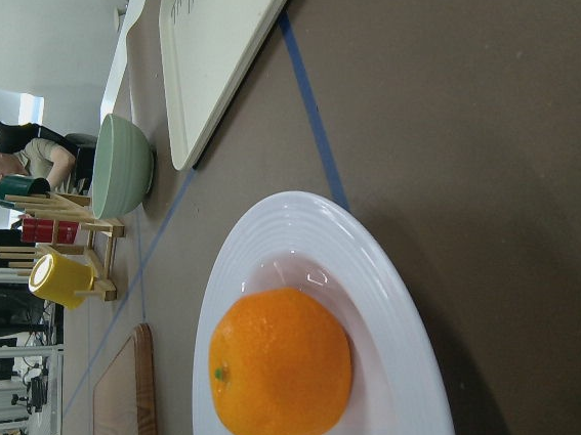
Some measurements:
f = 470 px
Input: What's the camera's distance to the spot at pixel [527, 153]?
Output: 16.5 cm
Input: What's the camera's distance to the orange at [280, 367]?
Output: 20.1 cm
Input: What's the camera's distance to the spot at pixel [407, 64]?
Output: 22.0 cm
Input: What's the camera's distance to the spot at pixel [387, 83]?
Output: 23.1 cm
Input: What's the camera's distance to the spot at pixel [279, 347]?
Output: 20.4 cm
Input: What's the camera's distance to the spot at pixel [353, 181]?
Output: 24.8 cm
